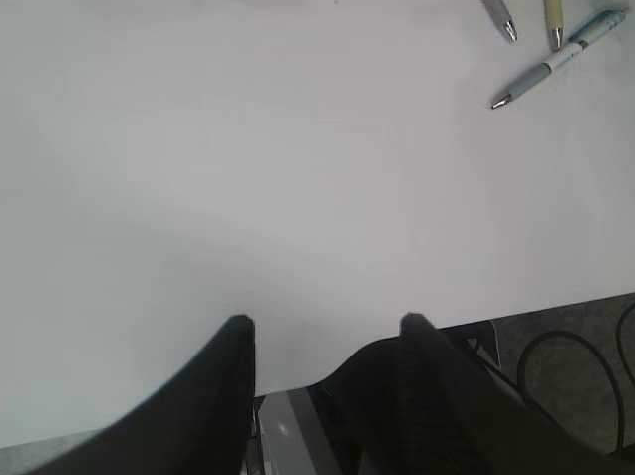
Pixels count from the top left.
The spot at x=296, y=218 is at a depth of 36.6 centimeters.
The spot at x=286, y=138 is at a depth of 36.1 centimeters.
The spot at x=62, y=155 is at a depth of 33.6 centimeters.
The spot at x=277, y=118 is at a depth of 35.9 centimeters.
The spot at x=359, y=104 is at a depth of 36.9 centimeters.
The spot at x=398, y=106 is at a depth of 37.4 centimeters.
